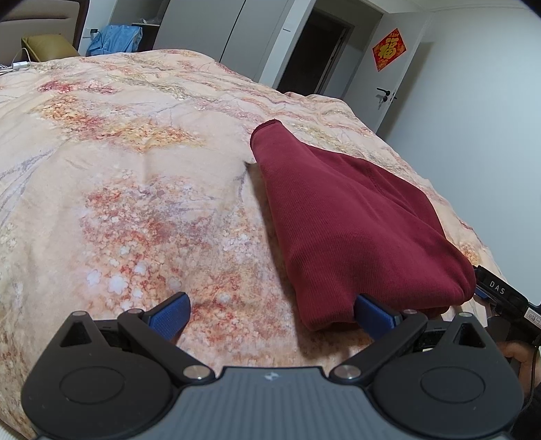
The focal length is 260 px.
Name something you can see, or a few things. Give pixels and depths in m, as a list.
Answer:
- floral bedspread (138,189): 0.199 m
- dark red knit garment (346,224): 0.166 m

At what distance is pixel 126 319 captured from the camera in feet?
0.268

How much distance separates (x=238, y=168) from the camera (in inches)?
11.79

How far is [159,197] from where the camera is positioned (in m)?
0.200

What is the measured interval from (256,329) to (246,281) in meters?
0.035

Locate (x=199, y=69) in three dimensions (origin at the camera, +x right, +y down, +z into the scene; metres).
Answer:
(-0.401, -0.863, 1.247)

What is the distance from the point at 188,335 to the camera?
12.1cm

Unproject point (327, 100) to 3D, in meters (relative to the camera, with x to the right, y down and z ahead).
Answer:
(0.354, -0.757, 1.473)

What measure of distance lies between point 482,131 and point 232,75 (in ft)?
5.985

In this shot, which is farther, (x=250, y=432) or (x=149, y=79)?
(x=149, y=79)

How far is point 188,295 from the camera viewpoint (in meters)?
0.130

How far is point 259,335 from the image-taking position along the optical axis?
0.442 ft

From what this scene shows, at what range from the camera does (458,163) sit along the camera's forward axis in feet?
5.191

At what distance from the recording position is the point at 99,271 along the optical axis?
0.408ft

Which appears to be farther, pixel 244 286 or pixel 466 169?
pixel 466 169

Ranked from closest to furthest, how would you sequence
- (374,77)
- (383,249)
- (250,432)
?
(250,432)
(383,249)
(374,77)

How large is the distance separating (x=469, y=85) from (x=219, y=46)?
2532 mm

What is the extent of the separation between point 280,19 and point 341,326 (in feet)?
10.209
